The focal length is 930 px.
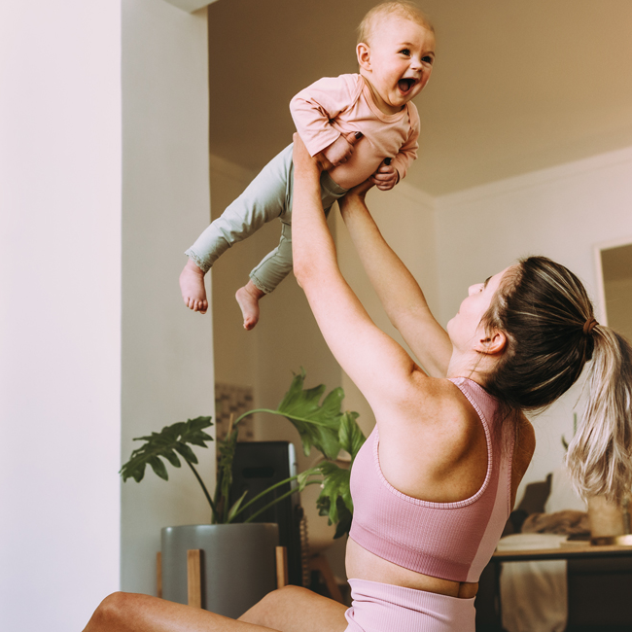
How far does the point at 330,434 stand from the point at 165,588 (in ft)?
2.20

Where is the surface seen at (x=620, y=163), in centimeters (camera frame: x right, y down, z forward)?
(201, -100, 616)

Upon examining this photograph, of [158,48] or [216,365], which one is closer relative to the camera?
[158,48]

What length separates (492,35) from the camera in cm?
481

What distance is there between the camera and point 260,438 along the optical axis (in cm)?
633

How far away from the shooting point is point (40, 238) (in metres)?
3.34

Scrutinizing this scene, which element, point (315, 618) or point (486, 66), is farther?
point (486, 66)

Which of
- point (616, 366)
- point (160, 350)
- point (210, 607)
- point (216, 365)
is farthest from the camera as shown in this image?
point (216, 365)

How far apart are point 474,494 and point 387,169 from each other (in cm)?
74

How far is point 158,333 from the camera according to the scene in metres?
3.13

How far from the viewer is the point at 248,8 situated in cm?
446

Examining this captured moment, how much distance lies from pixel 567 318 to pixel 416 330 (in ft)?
1.22

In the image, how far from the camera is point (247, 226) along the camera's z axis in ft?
6.68

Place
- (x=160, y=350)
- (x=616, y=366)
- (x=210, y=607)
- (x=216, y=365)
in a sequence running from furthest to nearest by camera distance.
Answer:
(x=216, y=365), (x=160, y=350), (x=210, y=607), (x=616, y=366)

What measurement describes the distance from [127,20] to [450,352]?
6.78 ft

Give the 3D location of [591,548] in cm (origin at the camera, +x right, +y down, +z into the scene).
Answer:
(124, 105, 413)

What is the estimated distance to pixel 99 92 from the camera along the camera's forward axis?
10.7ft

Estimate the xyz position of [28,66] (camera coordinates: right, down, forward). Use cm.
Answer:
(-108, -93, 355)

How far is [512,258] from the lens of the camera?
21.3 feet

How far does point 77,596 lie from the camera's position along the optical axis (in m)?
2.93

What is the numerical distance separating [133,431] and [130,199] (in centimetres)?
78

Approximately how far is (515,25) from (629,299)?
2.09 m
